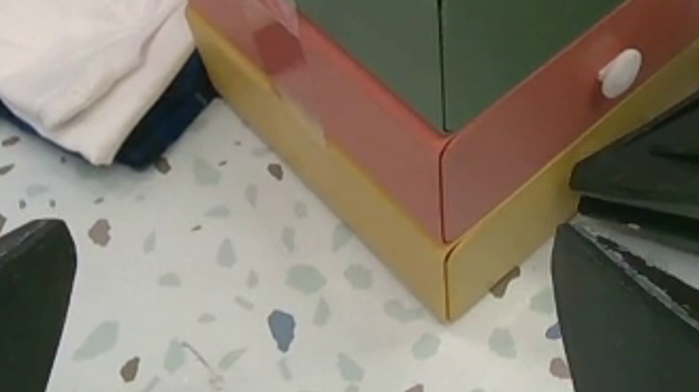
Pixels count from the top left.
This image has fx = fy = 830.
In this gripper-camera shot, is the reddish case at pixel <450, 175> positioned more than 32 cm from the fingertips, measured point to point? Yes or no?
No
I need the yellow box at pixel <450, 275> lined up with the gripper without moving the gripper. Should I move it left or right, as it appears in the image?
Left
On the screen, to get to the reddish case at pixel <450, 175>, which vertical direction does the yellow box at pixel <450, 275> need to take?
Up
